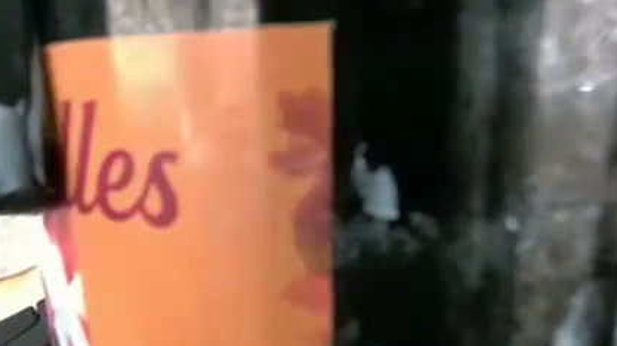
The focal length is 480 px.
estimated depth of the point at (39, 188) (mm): 50
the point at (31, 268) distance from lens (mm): 448
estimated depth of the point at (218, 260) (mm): 47
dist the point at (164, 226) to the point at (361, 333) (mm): 23
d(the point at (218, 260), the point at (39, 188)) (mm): 22
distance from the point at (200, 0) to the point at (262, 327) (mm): 32
